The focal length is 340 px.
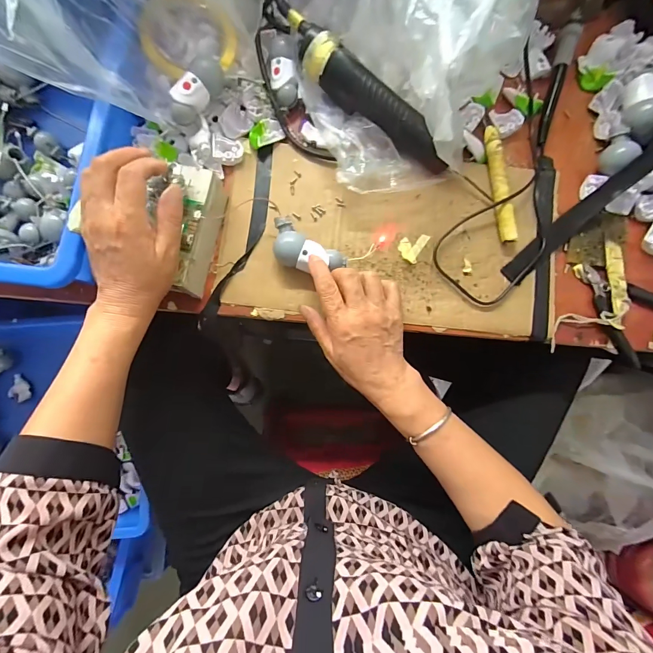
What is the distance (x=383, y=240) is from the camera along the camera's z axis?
376 millimetres

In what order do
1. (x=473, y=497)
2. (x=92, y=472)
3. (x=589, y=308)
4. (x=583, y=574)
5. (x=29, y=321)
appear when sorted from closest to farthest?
1. (x=583, y=574)
2. (x=92, y=472)
3. (x=473, y=497)
4. (x=589, y=308)
5. (x=29, y=321)

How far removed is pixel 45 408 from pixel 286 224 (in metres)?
0.27

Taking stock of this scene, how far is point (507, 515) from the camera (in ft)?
1.04

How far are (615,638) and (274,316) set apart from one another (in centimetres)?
35.0

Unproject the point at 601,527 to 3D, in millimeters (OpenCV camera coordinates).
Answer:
(488, 356, 606)

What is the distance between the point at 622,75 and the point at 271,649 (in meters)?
0.62

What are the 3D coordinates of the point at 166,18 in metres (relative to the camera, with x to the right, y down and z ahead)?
(-0.177, -0.341, 0.379)

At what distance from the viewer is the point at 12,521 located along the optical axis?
0.24 metres

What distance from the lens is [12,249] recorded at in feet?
1.13

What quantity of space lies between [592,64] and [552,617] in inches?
21.63

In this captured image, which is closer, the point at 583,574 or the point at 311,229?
the point at 583,574

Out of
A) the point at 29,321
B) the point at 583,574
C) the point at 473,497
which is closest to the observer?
the point at 583,574

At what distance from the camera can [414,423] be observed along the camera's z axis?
1.085 ft

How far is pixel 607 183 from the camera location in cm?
36.5

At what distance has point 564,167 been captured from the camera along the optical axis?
1.291 ft

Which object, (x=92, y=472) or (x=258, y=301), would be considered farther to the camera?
(x=258, y=301)

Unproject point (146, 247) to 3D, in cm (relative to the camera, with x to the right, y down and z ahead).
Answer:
(-15.0, -6.6, 28.4)

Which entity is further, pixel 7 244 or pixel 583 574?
pixel 7 244

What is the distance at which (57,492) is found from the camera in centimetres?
26.3

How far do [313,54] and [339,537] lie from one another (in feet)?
1.50

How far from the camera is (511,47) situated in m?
0.34

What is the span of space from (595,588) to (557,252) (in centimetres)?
30.7
